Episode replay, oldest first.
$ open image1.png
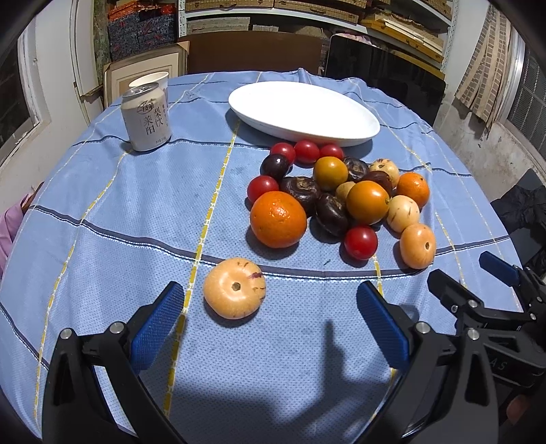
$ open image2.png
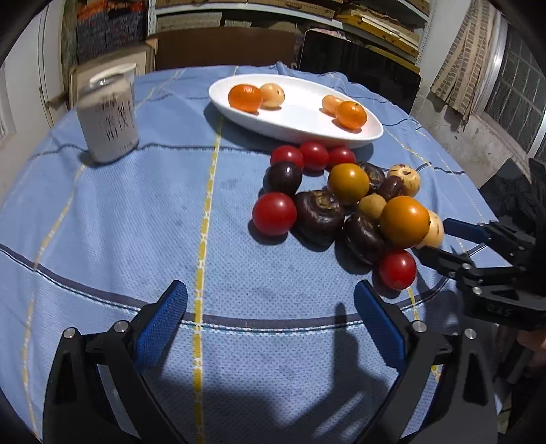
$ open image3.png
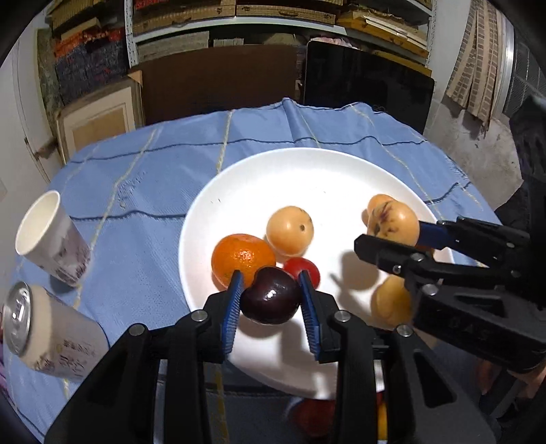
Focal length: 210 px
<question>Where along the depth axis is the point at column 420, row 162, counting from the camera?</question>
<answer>Around 31.9 centimetres.</answer>
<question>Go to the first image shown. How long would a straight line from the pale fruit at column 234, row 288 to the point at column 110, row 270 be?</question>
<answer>My estimate is 12.2 centimetres.</answer>
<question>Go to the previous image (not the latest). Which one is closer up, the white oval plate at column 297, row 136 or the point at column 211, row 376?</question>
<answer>The point at column 211, row 376, I think.</answer>
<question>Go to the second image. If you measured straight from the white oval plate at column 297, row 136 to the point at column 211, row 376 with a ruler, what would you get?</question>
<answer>Around 20.3 centimetres.</answer>
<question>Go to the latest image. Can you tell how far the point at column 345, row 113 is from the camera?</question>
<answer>I'd estimate 41.8 centimetres.</answer>
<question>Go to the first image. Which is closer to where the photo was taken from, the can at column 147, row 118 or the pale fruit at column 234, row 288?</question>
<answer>The pale fruit is the nearer one.</answer>
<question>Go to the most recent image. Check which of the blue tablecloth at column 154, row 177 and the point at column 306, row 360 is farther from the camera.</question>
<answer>The farther one is the blue tablecloth at column 154, row 177.</answer>
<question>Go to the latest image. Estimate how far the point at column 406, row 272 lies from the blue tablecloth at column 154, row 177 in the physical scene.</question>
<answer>Looks like 30.3 centimetres.</answer>
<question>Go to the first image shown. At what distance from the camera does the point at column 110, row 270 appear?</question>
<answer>It's 14.4 centimetres away.</answer>
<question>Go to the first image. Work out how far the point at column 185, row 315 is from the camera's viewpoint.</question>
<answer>Roughly 13.5 centimetres.</answer>
